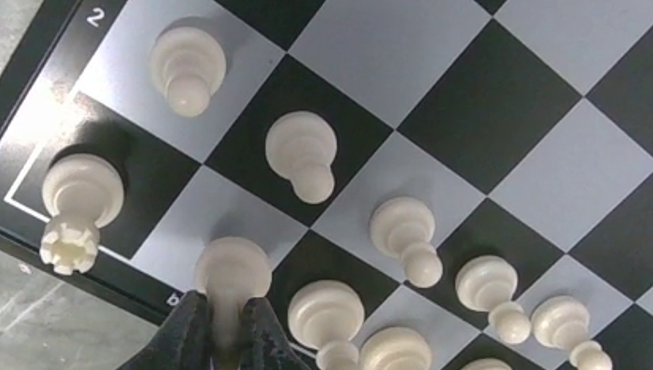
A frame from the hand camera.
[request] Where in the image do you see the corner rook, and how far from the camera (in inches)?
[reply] (81, 193), 5.5 inches
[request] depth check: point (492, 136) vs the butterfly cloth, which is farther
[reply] Not found.
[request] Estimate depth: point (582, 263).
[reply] Approximately 7.5 inches.
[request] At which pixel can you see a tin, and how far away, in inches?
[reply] Not in the image.
